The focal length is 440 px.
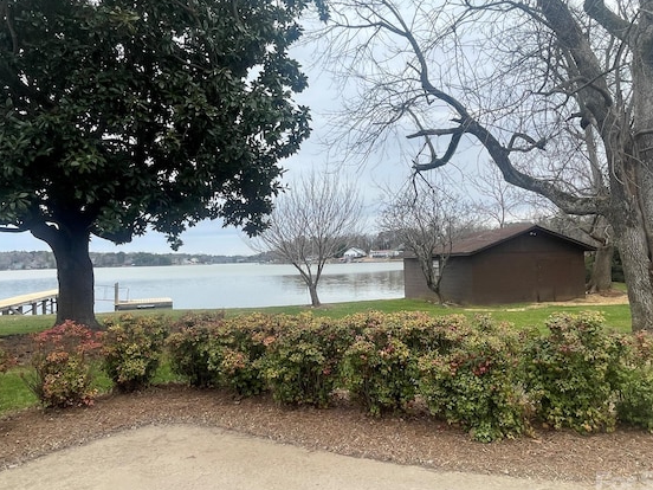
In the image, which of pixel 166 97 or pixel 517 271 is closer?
pixel 166 97

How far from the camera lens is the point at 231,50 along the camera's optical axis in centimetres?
688

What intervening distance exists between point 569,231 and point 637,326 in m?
21.6

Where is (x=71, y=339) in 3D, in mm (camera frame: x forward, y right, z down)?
(5067, -2913, 1080)

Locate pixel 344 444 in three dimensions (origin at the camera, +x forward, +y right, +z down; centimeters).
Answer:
(357, 15, 165)

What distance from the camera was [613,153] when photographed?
7092 millimetres

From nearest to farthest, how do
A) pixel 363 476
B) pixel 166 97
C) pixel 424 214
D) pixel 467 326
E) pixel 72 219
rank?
pixel 363 476, pixel 467 326, pixel 166 97, pixel 72 219, pixel 424 214

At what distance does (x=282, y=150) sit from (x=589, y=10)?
5583 mm

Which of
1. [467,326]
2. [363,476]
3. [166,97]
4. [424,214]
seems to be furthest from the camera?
[424,214]

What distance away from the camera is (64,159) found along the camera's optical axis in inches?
236

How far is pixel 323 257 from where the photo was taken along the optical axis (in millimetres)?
17176

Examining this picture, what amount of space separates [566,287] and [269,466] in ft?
67.9

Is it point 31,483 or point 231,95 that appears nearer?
point 31,483

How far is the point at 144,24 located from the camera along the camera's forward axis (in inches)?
247

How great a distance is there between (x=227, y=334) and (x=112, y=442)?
1445 millimetres

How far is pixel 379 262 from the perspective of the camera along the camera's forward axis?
3524 centimetres

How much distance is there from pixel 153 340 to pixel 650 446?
496 centimetres

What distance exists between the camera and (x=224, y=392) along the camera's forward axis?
493cm

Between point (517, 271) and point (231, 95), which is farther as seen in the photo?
point (517, 271)

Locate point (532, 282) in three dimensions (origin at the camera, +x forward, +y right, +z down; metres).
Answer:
(19.80, 9.51, 1.72)

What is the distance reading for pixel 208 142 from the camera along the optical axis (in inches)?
270

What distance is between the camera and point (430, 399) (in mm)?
3686

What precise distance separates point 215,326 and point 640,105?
830 cm
